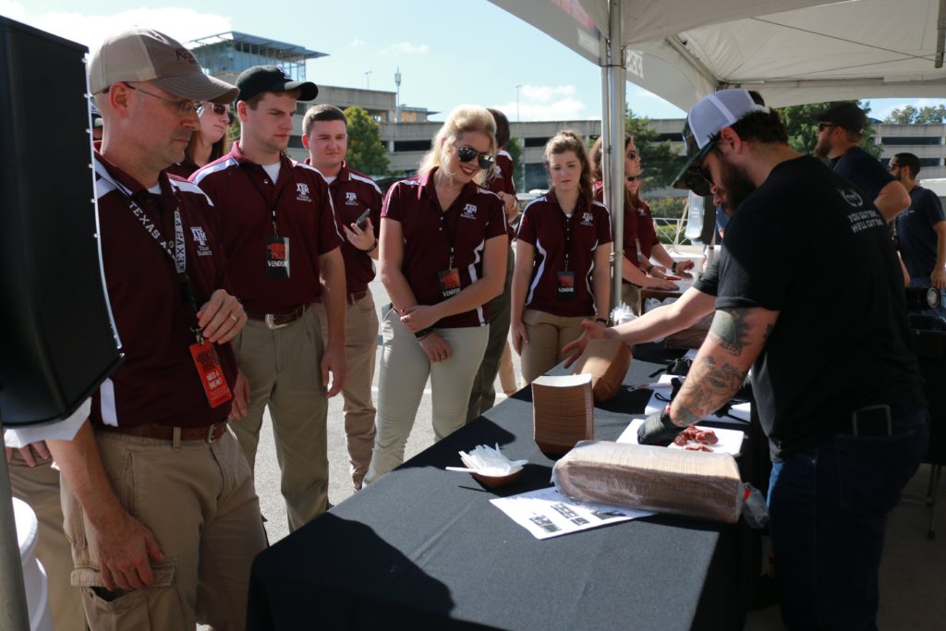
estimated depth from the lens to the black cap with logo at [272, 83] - 256 cm
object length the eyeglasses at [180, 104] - 15 cm
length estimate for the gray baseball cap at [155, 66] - 28 cm
